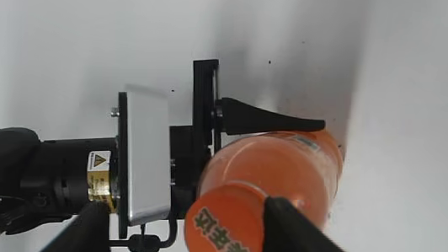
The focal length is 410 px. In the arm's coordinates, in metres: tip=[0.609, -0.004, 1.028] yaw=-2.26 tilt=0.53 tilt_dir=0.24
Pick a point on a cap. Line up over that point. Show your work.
Cap: pixel (226, 227)
Spot straight below the gripper: (215, 210)
Offset right in the image: about 0.005 m
Offset up in the image: about -0.005 m
Image right, in the arm's axes = (cos(yaw), sin(yaw)) = (cos(-2.26), sin(-2.26)) = (-0.636, -0.772)
Image up, in the arm's axes = (-sin(yaw), cos(yaw)) = (0.772, -0.636)
Move = offset right * image right + offset up * image up = 0.005 * (-0.636, -0.772) + (-0.005) * (0.772, -0.636) = (-0.007, -0.001) m
Target = tip + move = (0.609, -0.004) + (-0.007, -0.001) = (0.602, -0.005) m
Length of the move = sqrt((-0.007)^2 + (-0.001)^2) = 0.007 m
Lined up before the move (within 0.02 m)? 0.007 < 0.02, so yes
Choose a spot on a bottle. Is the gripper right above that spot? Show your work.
Bottle: pixel (291, 168)
Spot straight below the gripper: (215, 210)
Offset right in the image: about 0.019 m
Offset up in the image: about 0.009 m
Image right, in the arm's axes = (cos(yaw), sin(yaw)) = (cos(-2.26), sin(-2.26)) = (-0.636, -0.772)
Image up, in the arm's axes = (-sin(yaw), cos(yaw)) = (0.772, -0.636)
Move = offset right * image right + offset up * image up = 0.019 * (-0.636, -0.772) + 0.009 * (0.772, -0.636) = (-0.005, -0.020) m
Target = tip + move = (0.609, -0.004) + (-0.005, -0.020) = (0.604, -0.024) m
Length of the move = sqrt((-0.005)^2 + (-0.020)^2) = 0.021 m
Lined up (within 0.02 m)? 0.021 >= 0.02, so no
